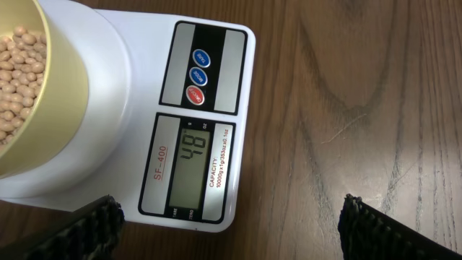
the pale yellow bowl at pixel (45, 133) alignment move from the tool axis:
91 millimetres left, 20 millimetres up
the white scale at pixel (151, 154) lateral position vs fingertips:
54 millimetres left
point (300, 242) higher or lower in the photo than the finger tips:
lower
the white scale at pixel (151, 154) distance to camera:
158 millimetres
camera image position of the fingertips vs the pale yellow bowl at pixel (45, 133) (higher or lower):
lower
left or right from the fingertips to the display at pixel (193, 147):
left
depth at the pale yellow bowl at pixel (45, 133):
114 millimetres
